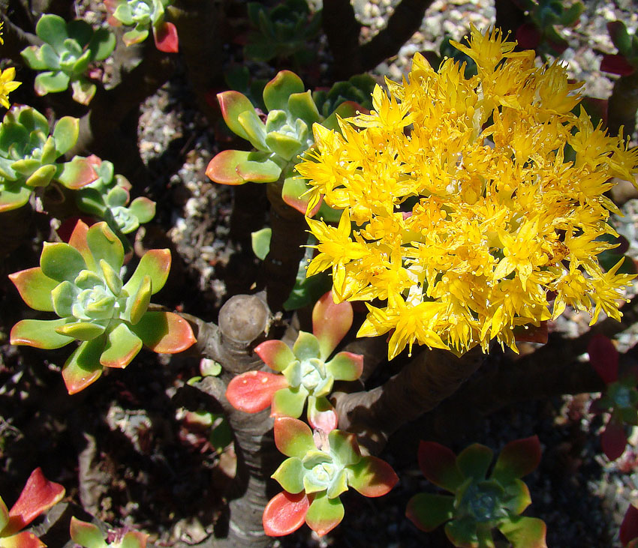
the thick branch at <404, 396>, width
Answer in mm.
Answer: ~15 mm.
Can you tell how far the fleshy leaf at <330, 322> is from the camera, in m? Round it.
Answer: ~0.28 m.
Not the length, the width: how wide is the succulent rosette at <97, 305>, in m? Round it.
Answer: ~0.06 m.
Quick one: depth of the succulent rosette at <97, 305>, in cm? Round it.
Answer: ~24 cm.
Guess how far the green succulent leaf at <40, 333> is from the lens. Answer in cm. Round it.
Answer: ~24 cm.
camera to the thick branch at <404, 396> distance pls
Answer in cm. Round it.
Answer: ~26 cm.
